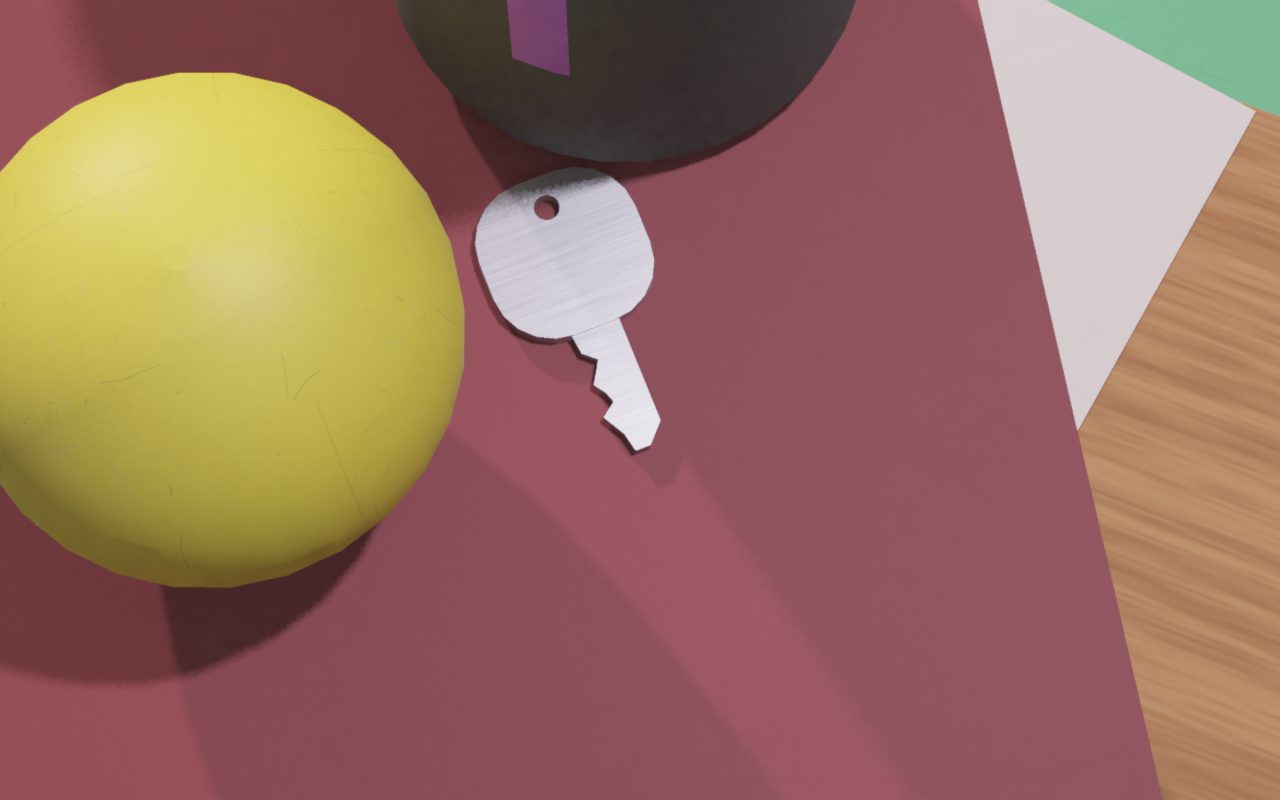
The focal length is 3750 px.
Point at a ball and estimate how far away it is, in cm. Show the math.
Location: (218, 330)
Edge pixels: (232, 73), (232, 586)
Apparent size = 586 - 73 = 513 px
True size ≈ 7.1 cm
Depth = focal length * true size / apparent size = 3750 * 7.1 / 513 = 51.9 cm
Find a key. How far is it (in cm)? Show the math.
Location: (575, 279)
Edge pixels: (535, 178), (641, 450)
Apparent size = sqrt((641 - 535)^2 + (450 - 178)^2) = 292 px
True size ≈ 4.5 cm
Depth = focal length * true size / apparent size = 3750 * 4.5 / 292 = 57.8 cm
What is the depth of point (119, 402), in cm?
49.7
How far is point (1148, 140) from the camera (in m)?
1.186
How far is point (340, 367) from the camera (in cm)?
50.2
